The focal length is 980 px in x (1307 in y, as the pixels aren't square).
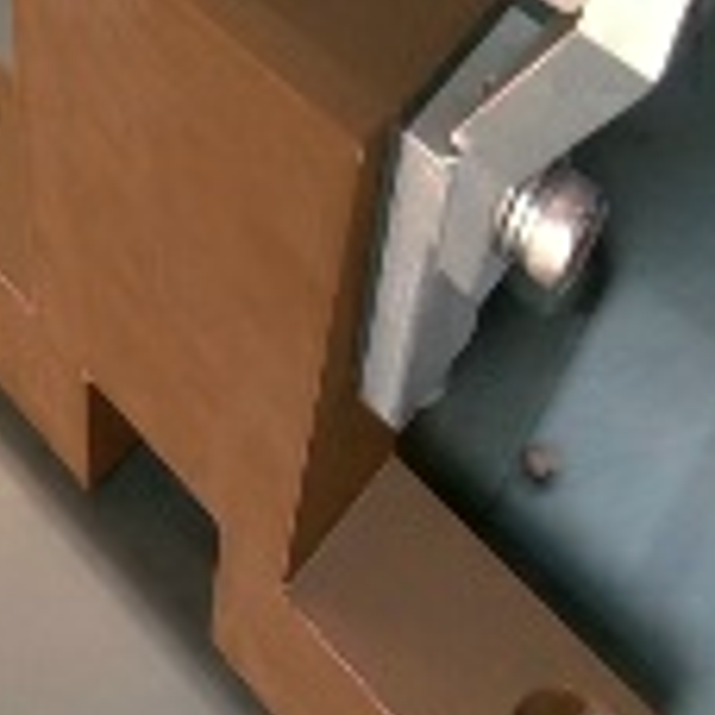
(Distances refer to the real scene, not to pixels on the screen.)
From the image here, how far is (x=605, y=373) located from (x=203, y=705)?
105mm

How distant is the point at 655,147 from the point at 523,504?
0.182 ft

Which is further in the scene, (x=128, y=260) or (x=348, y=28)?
(x=128, y=260)

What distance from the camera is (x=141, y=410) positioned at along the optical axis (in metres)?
0.16

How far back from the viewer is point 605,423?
0.638ft

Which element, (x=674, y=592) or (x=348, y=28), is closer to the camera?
(x=348, y=28)

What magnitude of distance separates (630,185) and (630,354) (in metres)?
0.02

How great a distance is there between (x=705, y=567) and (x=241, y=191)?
0.368 ft

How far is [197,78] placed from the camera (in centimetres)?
11.7

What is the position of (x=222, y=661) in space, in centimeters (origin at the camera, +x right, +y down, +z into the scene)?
(-2.6, 4.3, 18.2)

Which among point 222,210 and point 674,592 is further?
point 674,592

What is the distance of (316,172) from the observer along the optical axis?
0.11 m

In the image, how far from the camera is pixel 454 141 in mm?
107

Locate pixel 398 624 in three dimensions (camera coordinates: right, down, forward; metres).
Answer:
(0.006, 0.032, 0.157)

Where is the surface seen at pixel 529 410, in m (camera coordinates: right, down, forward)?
(0.032, 0.008, 0.193)

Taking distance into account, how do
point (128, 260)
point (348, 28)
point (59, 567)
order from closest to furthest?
point (348, 28), point (128, 260), point (59, 567)

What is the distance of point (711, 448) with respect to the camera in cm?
18.9

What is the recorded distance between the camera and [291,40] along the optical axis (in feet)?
0.37

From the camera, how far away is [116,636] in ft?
0.77

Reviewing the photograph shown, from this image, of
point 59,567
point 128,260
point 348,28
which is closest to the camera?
point 348,28

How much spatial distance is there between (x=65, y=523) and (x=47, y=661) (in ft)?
0.20

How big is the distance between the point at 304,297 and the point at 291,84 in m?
0.02

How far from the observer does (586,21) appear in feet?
0.33
